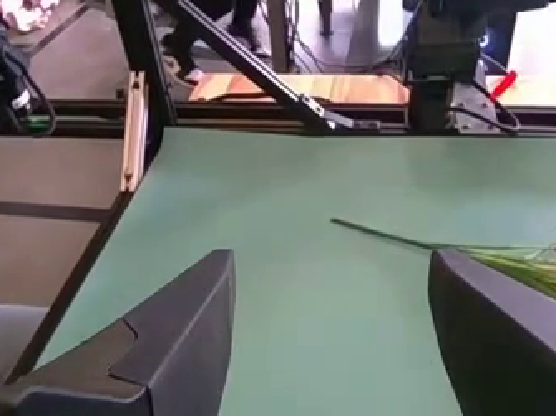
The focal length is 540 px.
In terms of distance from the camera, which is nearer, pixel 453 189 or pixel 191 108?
pixel 453 189

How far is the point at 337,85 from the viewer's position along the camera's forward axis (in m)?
0.852

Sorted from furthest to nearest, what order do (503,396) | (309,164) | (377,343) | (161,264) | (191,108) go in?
(191,108)
(309,164)
(161,264)
(377,343)
(503,396)

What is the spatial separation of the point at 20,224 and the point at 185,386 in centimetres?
222.1

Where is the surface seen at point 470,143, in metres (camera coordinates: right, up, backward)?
(0.253, 0.085, -0.698)

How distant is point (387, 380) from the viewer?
46.0cm

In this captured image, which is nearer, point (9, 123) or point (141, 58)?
point (141, 58)

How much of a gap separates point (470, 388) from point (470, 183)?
58.9cm

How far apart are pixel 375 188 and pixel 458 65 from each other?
0.575 feet

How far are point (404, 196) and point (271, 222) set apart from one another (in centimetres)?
16.1

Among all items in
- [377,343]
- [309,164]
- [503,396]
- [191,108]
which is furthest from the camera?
[191,108]

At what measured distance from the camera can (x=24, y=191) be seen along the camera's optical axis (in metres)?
2.231

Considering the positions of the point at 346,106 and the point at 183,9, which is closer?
the point at 183,9

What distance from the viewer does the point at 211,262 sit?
99mm

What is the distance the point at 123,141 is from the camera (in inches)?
31.70

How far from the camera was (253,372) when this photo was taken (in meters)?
0.483

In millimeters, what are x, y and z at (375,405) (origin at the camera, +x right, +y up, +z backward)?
(81, -161, -445)

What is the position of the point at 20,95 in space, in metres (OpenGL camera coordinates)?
(-0.401, 0.177, -0.845)

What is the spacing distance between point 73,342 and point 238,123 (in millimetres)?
393

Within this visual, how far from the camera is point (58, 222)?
2.059m

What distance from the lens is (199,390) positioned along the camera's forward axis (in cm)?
8.0

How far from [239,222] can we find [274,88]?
199 mm

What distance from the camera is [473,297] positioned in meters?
0.085
